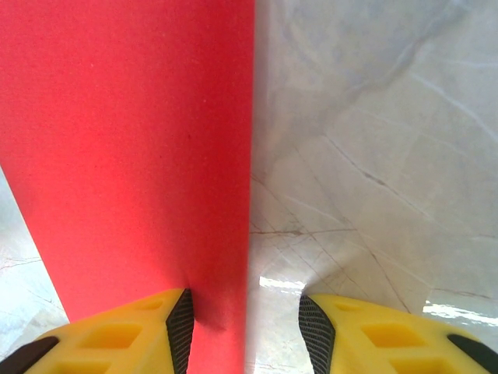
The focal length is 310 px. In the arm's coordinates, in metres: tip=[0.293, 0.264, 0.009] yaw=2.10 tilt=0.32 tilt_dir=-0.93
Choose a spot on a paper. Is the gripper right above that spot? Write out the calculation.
Paper: pixel (124, 140)
Going straight down, the gripper lands at: (250, 302)
Gap right in the picture: about -0.033 m
Gap up in the picture: about 0.048 m
Picture right, in the arm's axes = (cos(yaw), sin(yaw)) = (cos(2.10), sin(2.10)) = (-0.505, 0.863)
Picture up, in the arm's axes = (-sin(yaw), cos(yaw)) = (-0.863, -0.505)
Move = gap right * picture right + gap up * picture up = -0.033 * (-0.505, 0.863) + 0.048 * (-0.863, -0.505) = (-0.025, -0.053) m
New position = tip + move = (0.293, 0.264) + (-0.025, -0.053) = (0.268, 0.211) m
Distance to move = sqrt((-0.025)^2 + (-0.053)^2) = 0.059 m
Lined up (within 0.02 m)? 0.059 >= 0.02, so no
